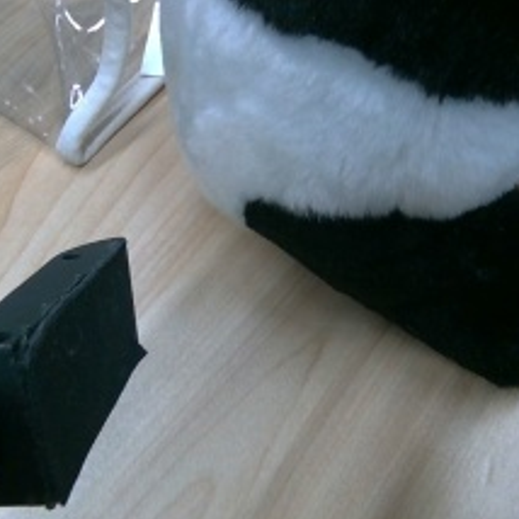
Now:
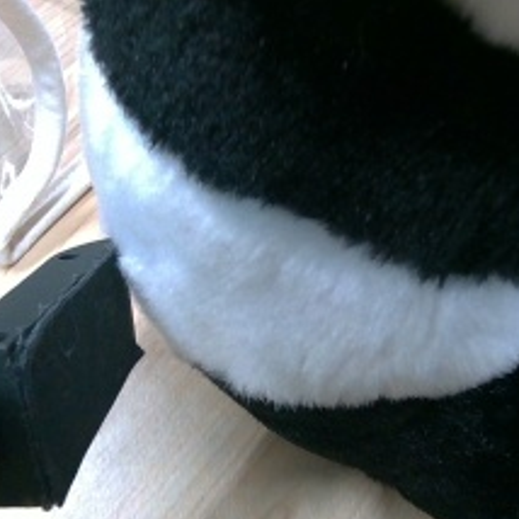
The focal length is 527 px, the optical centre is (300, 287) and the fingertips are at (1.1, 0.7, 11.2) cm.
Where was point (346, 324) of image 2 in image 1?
[374, 131]
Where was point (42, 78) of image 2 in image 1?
out of view
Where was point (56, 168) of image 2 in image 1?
[121, 82]
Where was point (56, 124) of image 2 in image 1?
[123, 41]
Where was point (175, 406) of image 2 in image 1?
[229, 263]
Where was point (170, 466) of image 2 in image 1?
[224, 312]
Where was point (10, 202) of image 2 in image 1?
[80, 114]
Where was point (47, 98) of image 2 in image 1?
[115, 16]
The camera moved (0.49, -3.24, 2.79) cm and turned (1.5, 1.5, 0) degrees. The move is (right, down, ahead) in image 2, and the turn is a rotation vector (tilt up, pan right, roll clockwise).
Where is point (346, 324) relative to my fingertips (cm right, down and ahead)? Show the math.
In image 1: (374, 131)
Lens distortion: small
Without the rotation = (374, 131) rotated by (-1.5, -1.5, 0) degrees = (359, 146)
Disparity in y = 146 - 324 = -178 px
Pixels from centre = 146 - 287 = -141 px
Depth = (focal length · move down - pixels from centre · move ahead) / disparity = (527 · (-3.24) - (-141) · 2.79) / (-178) = (-1707.48 - (-393.39)) / (-178) = -1314.09 / (-178) = 7.4 cm
Right of the camera = (x - centre x) · depth / focal length = (346 - 300) · 7.4 / 527 = 0.6 cm
Down from the camera = (y - centre y) · depth / focal length = (324 - 287) · 7.4 / 527 = 0.5 cm
From the fingertips = (right, down, depth) - fingertips = (0.6, 0.5, 7.4) - (1.1, 0.7, 11.2) = (-0.5, -0.2, -3.8) cm
Between the fingers? maybe
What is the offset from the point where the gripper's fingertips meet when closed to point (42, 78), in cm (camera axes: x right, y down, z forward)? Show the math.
In image 1: out of view, so can't triangulate
Depth ≈ 14.5 cm
Right of the camera = (x - centre x) · depth / focal length = (42 - 300) · 14.5 / 527 = -7.1 cm
Down from the camera = (y - centre y) · depth / focal length = (78 - 287) · 14.5 / 527 = -5.8 cm
From the fingertips = (right, down, depth) - fingertips = (-7.1, -5.8, 14.5) - (1.1, 0.7, 11.2) = (-8.2, -6.5, 3.3) cm
Between the fingers? no
